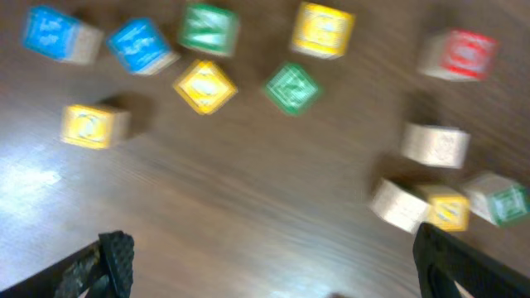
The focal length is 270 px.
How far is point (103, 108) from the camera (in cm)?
21.7
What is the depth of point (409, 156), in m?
0.244
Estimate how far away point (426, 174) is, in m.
0.257
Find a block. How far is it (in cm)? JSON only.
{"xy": [60, 36], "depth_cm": 19.6}
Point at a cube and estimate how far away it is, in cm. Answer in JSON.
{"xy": [459, 50], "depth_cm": 20.4}
